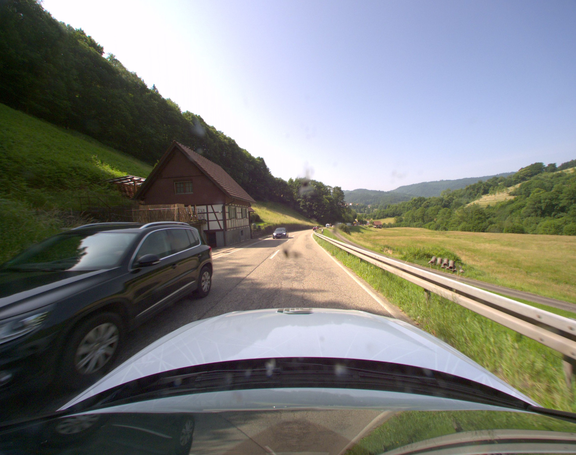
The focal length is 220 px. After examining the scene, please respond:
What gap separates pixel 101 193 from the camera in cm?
1695

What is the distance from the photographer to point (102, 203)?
15.8 meters

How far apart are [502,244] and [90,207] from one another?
10224 cm

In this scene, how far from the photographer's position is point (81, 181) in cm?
1606

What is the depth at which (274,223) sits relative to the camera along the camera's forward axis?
158ft

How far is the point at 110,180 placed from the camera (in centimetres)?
1809

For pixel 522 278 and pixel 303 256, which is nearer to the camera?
pixel 303 256

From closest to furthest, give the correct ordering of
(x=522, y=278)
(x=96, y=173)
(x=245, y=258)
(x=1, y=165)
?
(x=245, y=258)
(x=1, y=165)
(x=96, y=173)
(x=522, y=278)

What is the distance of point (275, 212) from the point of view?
79.5m

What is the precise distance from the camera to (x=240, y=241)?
21.1 m

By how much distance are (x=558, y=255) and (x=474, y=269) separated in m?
28.6

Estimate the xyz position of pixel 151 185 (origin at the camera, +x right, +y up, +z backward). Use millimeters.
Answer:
(-11486, 3262, -17559)

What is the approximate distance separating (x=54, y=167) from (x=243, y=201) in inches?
544

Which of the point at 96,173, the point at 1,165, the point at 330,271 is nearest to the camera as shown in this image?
the point at 330,271

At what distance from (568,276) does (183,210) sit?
5616cm

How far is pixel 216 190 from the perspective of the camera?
686 inches

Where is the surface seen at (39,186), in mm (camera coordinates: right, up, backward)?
(-15740, 2423, -13415)

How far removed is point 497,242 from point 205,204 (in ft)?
329

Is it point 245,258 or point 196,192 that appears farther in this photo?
point 196,192

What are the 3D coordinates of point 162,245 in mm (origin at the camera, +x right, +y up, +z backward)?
(-2710, -396, -4516)

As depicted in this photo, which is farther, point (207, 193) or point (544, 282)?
point (544, 282)

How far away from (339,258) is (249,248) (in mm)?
8218

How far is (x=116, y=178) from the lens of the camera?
59.0 feet
